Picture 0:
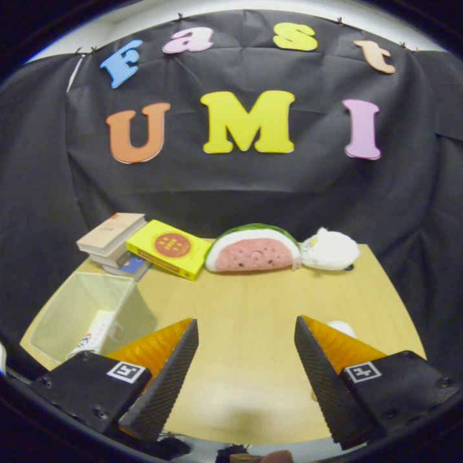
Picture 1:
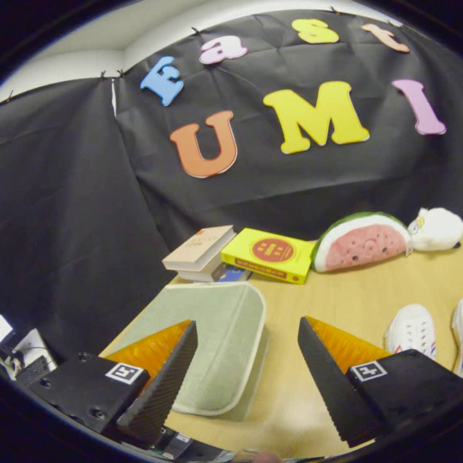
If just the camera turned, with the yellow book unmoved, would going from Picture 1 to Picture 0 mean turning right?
Yes
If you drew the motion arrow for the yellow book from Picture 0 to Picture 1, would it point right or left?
Right
